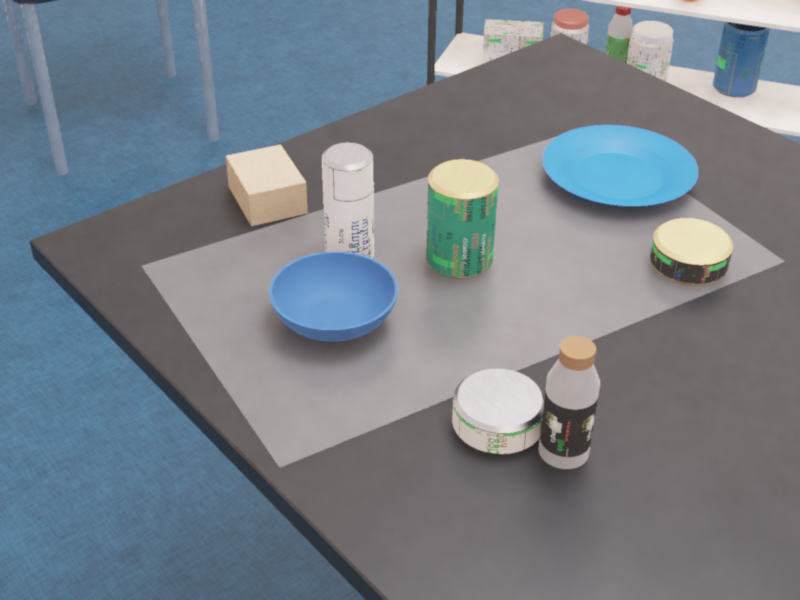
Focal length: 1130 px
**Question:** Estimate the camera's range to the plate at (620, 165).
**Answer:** ~140 cm

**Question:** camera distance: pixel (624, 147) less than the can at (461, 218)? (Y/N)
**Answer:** N

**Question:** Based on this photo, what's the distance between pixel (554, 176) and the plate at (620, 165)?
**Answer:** ~10 cm

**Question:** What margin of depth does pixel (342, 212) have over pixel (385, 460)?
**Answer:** ~17 cm

